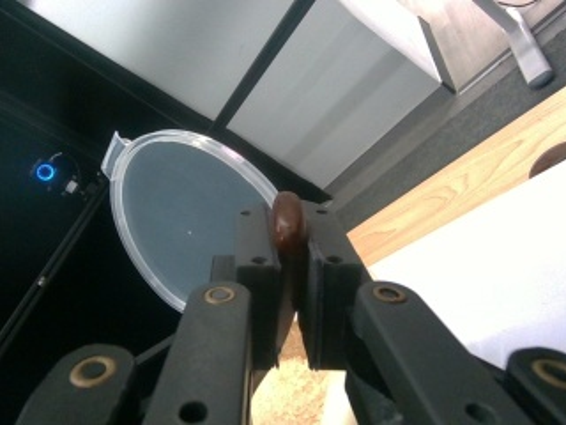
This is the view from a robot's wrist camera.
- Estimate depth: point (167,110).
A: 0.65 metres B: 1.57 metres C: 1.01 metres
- B: 1.57 metres
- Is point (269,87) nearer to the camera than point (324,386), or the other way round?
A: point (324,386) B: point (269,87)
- A: point (324,386)
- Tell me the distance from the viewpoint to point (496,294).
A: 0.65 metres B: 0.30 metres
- B: 0.30 metres
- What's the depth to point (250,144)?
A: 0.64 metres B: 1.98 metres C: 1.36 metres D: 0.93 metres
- B: 1.98 metres
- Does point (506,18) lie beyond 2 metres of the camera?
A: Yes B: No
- B: No
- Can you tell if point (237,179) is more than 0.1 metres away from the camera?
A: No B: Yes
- B: Yes
